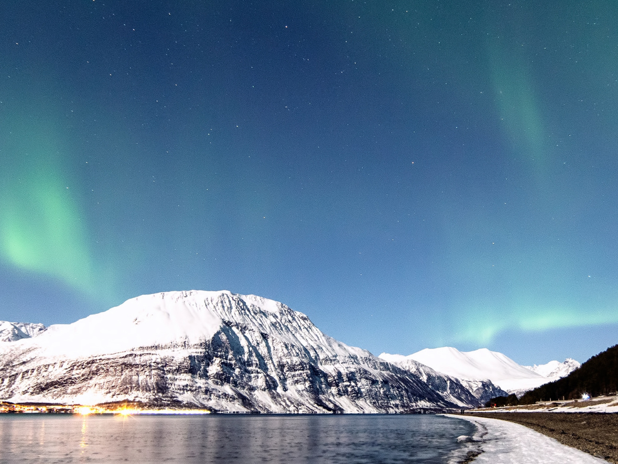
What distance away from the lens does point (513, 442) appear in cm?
4108

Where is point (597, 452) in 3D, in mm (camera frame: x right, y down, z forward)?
(16875, 12966, 28597)

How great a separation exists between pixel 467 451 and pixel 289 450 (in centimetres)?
1728

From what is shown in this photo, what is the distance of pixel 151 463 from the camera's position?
37822 millimetres

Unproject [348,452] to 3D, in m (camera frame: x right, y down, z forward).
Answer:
(3.46, 17.94, 43.24)

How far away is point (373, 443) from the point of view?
55567 mm

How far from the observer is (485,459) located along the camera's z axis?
30.9 m

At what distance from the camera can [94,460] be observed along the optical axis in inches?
1663

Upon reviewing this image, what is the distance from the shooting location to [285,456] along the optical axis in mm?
40815

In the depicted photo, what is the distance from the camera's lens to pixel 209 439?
72235mm

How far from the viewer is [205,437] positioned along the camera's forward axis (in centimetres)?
7661

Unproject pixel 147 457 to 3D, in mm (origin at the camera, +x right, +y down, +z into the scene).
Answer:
(-11600, 17264, 43473)

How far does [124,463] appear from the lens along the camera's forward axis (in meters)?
38.4
